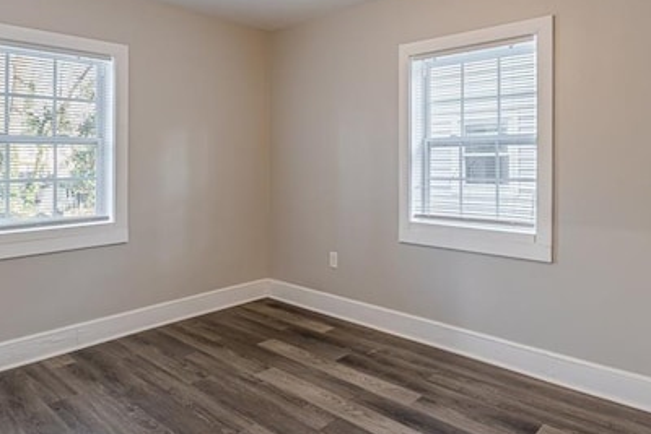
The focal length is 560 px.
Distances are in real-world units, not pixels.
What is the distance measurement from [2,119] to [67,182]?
56cm

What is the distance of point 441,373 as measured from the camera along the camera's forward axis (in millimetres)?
3358

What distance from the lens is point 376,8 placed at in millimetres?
3932

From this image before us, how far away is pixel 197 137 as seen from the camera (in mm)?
4450

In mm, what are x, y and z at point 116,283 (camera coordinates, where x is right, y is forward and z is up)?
(-1456, 4086, -456)

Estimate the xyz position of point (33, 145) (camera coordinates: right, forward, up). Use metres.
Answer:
(-1.86, 3.68, 0.47)

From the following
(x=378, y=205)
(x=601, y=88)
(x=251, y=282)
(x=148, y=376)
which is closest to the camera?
(x=601, y=88)

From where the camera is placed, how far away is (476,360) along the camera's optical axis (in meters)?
3.52

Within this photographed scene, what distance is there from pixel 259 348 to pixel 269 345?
8 cm

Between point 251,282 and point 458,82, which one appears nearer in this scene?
point 458,82

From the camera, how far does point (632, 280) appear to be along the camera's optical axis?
2881mm

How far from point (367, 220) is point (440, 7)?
1.61 m

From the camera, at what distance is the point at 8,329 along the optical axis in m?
3.61

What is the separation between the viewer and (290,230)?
483 cm

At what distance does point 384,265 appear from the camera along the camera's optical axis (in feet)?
13.4

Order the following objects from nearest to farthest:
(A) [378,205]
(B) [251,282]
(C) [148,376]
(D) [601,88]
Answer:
(D) [601,88] → (C) [148,376] → (A) [378,205] → (B) [251,282]

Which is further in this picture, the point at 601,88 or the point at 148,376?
the point at 148,376

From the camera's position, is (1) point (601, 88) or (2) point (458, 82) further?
(2) point (458, 82)

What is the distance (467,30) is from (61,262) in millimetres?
3038

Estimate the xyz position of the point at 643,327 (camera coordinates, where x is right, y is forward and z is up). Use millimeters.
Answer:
(1665, 2864, -576)

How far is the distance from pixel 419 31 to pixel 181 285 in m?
2.62

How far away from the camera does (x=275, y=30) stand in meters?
4.77

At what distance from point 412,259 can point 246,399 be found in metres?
1.45
